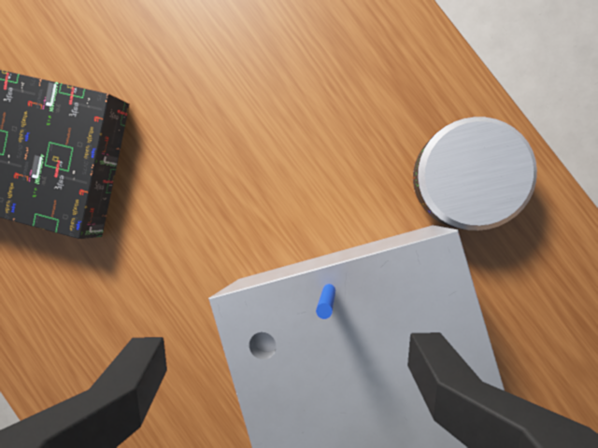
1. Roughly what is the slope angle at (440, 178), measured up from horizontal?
0 deg
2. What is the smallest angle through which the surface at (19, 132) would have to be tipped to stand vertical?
90 deg
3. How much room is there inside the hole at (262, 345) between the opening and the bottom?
1.4 centimetres
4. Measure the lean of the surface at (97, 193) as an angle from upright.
0 deg
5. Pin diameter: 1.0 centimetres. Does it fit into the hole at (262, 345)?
yes
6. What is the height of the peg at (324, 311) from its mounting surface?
5.5 centimetres
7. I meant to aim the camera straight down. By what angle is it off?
8 deg
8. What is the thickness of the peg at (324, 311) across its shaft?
0.9 centimetres
